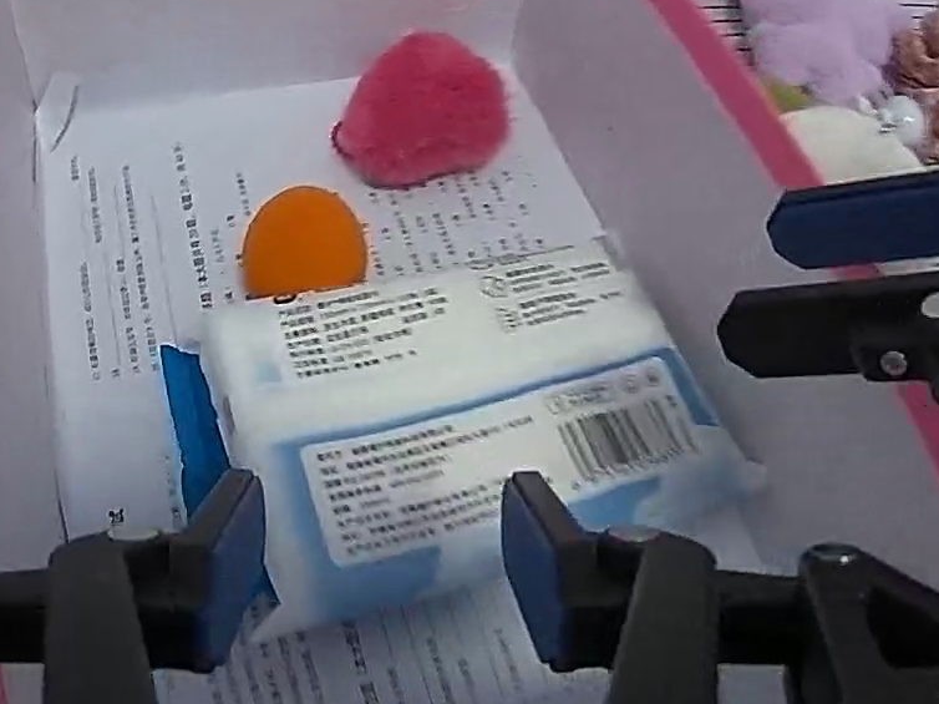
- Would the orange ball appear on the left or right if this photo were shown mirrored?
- right
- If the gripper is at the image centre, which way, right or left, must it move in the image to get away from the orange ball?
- right
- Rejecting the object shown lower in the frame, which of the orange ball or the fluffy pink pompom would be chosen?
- the fluffy pink pompom
